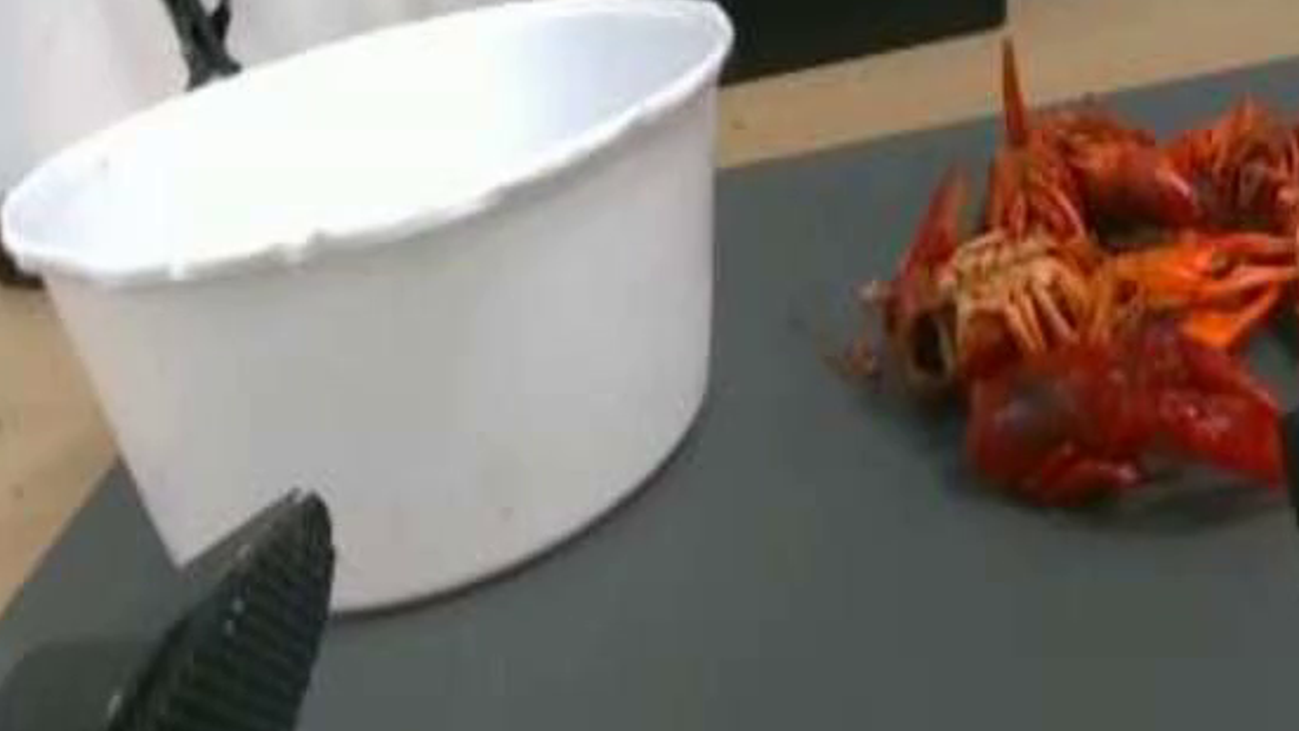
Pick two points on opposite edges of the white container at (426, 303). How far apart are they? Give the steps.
Real size ≈ 17.9 cm
Endpoints: (106, 410), (710, 209)
Size in pixels = √((710 − 106)² + (410 − 209)²) = 637 px
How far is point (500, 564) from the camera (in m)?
0.339
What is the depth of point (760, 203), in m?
0.562
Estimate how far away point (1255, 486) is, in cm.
32.0
